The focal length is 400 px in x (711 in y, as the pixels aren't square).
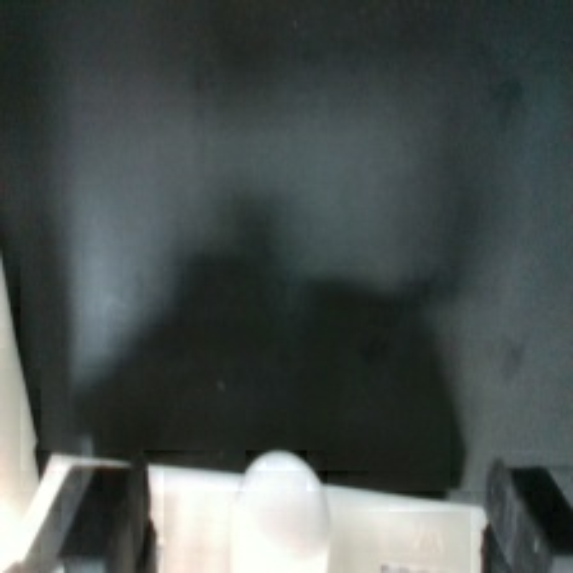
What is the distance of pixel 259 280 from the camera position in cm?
9.9

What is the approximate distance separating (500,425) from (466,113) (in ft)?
0.169

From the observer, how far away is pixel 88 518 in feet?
0.225

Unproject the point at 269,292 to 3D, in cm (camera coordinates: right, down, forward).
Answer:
(-0.5, 0.2, 9.9)

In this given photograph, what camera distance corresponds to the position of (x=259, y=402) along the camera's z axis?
0.107 metres

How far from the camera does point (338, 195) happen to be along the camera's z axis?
9.4 cm

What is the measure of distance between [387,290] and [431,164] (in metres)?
0.020

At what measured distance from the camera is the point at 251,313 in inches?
3.97

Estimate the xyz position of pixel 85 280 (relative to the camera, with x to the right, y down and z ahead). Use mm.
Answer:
(-49, 0, 97)

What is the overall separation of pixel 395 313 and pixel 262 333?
34 millimetres

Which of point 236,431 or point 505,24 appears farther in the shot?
point 236,431

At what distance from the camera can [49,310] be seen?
0.324 feet

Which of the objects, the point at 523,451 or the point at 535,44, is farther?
the point at 523,451

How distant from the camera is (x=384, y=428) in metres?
0.110

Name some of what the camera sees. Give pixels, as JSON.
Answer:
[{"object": "round knob", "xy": [282, 484]}]

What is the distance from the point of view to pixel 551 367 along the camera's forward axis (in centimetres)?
10.7

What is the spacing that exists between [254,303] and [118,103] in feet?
0.129
